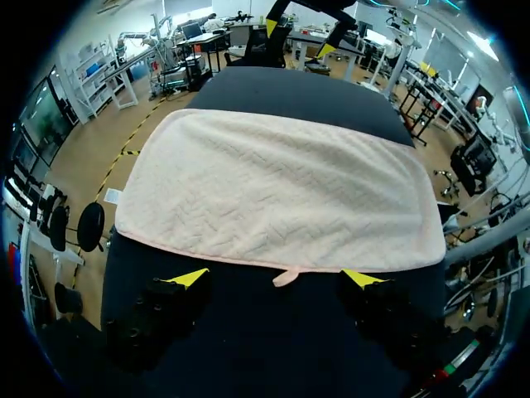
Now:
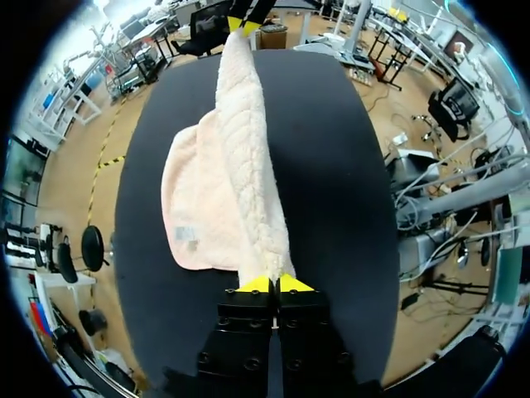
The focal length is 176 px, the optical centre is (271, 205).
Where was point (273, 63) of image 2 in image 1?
[335, 88]
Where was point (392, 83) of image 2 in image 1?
[418, 137]
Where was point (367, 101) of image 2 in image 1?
hidden
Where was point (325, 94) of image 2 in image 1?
[382, 124]
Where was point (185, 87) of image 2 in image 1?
[249, 84]
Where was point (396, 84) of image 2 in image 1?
[422, 139]
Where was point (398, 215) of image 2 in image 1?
hidden
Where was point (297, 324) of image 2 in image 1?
on the gripper
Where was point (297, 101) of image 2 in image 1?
[360, 123]
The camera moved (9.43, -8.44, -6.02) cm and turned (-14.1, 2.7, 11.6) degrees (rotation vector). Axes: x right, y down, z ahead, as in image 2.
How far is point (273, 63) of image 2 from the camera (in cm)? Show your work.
Same point in image 1: (335, 88)
Lens distortion: too large to triangulate
Depth ≈ 42.6 cm
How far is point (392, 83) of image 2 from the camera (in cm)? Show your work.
Same point in image 1: (418, 137)
Lens distortion: too large to triangulate
Depth ≈ 138.9 cm
